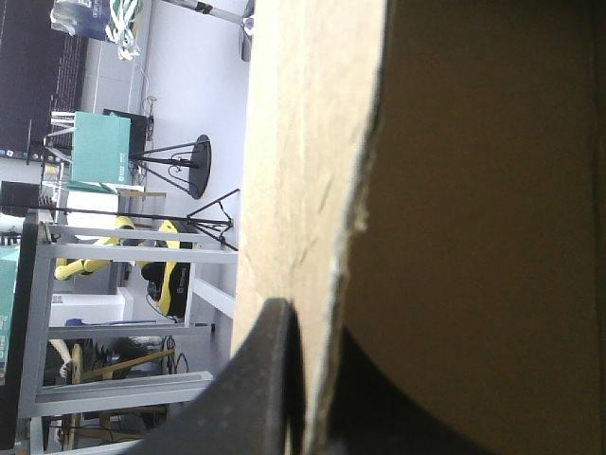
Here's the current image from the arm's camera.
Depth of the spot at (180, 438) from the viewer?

Its depth is about 6.1 cm.

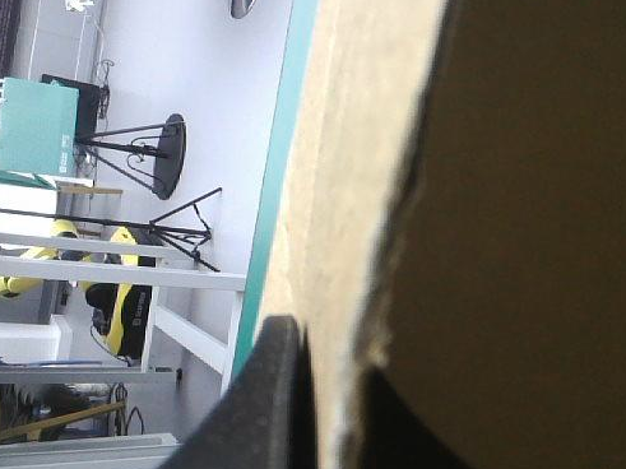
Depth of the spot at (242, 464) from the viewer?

Its depth is about 7.3 cm.

